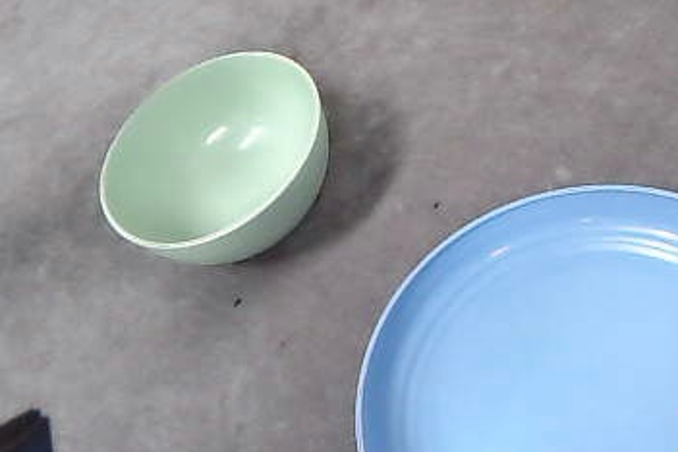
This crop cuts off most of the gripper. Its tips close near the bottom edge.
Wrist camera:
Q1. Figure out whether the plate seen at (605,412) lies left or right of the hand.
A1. Right

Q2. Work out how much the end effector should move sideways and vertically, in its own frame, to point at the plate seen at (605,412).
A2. 99 mm to the right / 135 mm down

